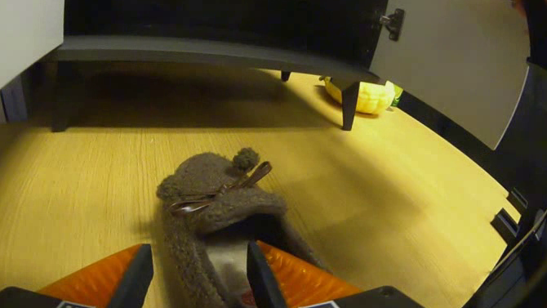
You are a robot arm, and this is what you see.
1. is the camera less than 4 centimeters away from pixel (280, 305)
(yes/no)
No
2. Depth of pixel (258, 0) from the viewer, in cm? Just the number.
49.0
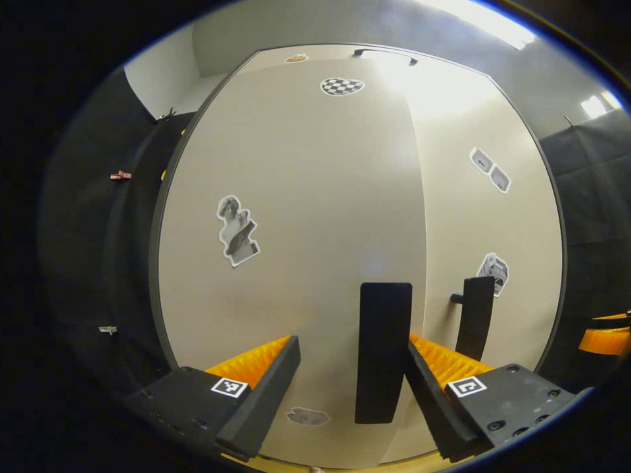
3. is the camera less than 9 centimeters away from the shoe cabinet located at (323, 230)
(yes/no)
No
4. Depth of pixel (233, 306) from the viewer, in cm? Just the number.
15.4
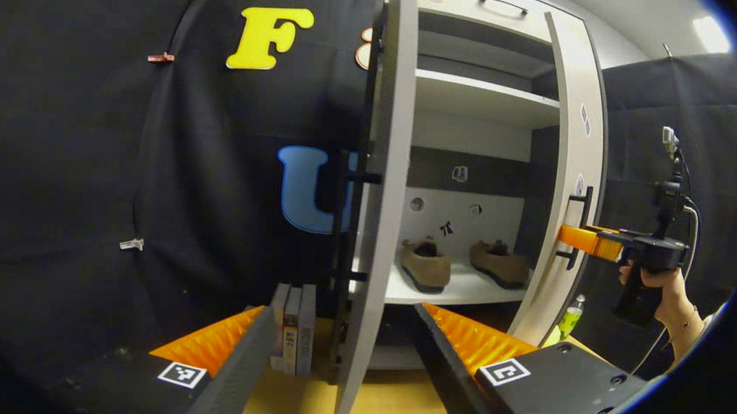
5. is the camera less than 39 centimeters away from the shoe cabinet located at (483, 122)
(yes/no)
No
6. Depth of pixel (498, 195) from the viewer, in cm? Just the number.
74.8
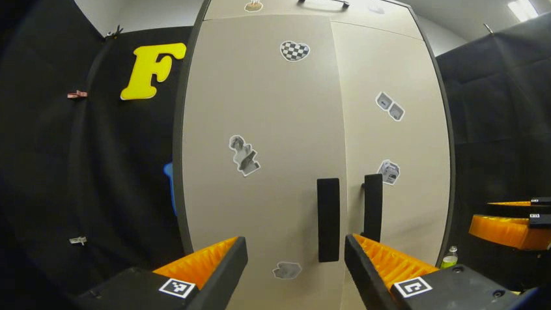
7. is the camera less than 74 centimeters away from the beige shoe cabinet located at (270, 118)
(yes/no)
Yes
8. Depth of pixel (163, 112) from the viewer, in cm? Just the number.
76.6
